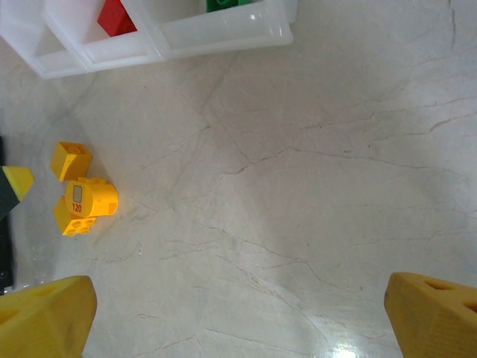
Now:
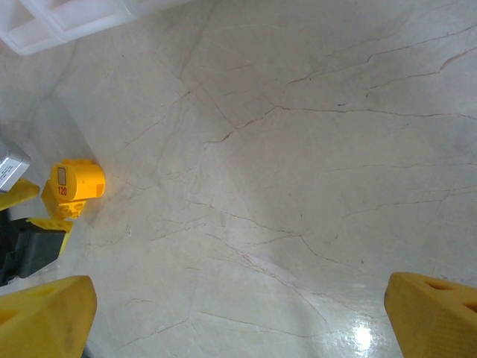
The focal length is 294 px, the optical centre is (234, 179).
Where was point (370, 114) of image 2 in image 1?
[371, 162]
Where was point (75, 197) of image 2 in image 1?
[90, 214]
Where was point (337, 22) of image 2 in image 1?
[346, 83]
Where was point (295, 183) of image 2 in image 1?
[303, 215]
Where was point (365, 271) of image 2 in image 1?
[363, 296]
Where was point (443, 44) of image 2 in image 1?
[432, 111]
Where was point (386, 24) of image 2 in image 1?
[386, 90]
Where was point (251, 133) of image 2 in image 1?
[265, 168]
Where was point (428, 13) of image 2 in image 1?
[420, 85]
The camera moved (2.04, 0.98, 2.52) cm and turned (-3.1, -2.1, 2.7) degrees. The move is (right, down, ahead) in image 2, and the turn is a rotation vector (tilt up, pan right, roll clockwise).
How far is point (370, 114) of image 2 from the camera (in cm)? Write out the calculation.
Same point in image 1: (371, 162)
Lens distortion: small
Corrected for the turn = (371, 162) rotated by (3.1, 2.1, -2.7) degrees = (384, 139)
Parallax in y = 139 - 114 = 25 px
Pixels from centre = 139 - 179 = -40 px
Depth = (focal length * move down - pixels from centre * move ahead) / parallax = (294 * 0.98 - (-40) * 2.52) / 25 = (288.12 - (-100.8)) / 25 = 388.92 / 25 = 15.6 cm
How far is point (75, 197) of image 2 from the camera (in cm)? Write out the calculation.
Same point in image 1: (90, 214)
Lens distortion: small
Corrected for the turn = (90, 214) rotated by (3.1, 2.1, -2.7) degrees = (105, 204)
Parallax in x = 105 - 75 = 30 px
Pixels from centre = 105 - 234 = -129 px
Depth = (focal length * move right - pixels from centre * move ahead) / parallax = (294 * 2.04 - (-129) * 2.52) / 30 = (599.76 - (-325.08)) / 30 = 924.84 / 30 = 30.8 cm
